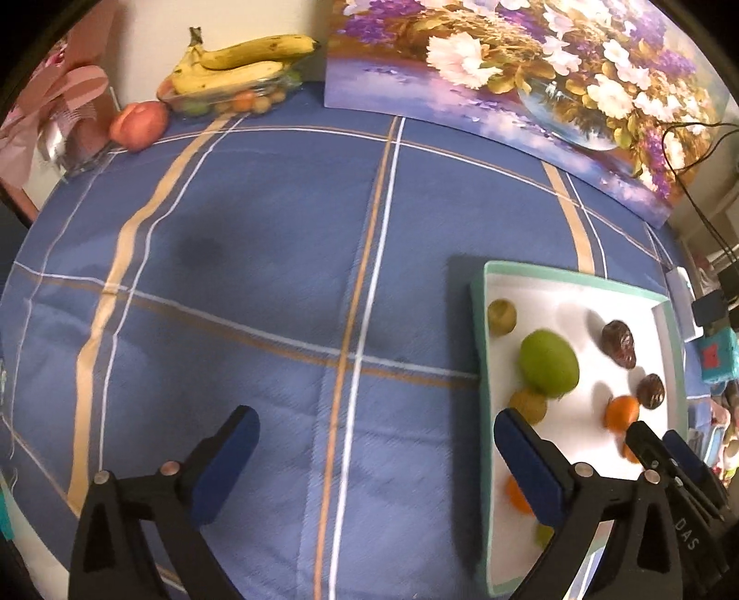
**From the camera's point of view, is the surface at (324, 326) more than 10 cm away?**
Yes.

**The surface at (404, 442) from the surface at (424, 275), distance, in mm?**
113 mm.

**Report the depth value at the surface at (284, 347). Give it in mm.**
171 mm.

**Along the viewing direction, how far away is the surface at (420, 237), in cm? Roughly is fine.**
21 cm.

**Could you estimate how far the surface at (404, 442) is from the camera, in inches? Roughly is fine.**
6 in.

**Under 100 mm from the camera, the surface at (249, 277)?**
No.

